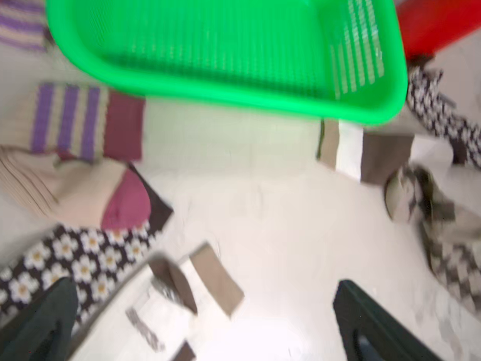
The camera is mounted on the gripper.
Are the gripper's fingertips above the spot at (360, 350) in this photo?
yes

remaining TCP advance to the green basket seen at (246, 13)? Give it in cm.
34.9 cm

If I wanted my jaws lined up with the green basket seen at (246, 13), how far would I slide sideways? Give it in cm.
right 4.9 cm

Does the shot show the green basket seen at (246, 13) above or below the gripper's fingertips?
above

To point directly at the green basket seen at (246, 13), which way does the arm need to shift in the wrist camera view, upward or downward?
up

